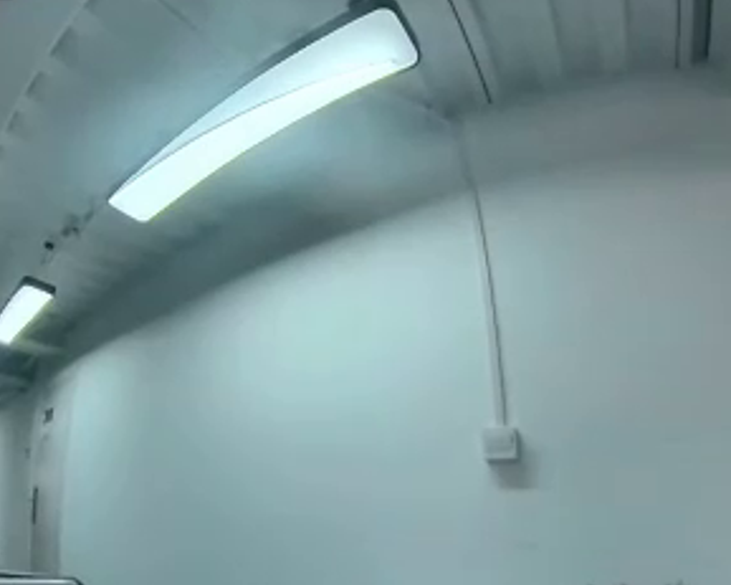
### Which of these is closer to the viewer: the point at (x=395, y=84) or the point at (x=92, y=234)?
the point at (x=395, y=84)

### For this photo, is the point at (x=436, y=368) or the point at (x=8, y=469) closer to the camera?
the point at (x=436, y=368)

### Of the point at (x=150, y=484) and the point at (x=8, y=282), which is a longer way from the camera?
the point at (x=8, y=282)

### In this image, is the point at (x=218, y=368) over 3m away from the camera? Yes or no?
no

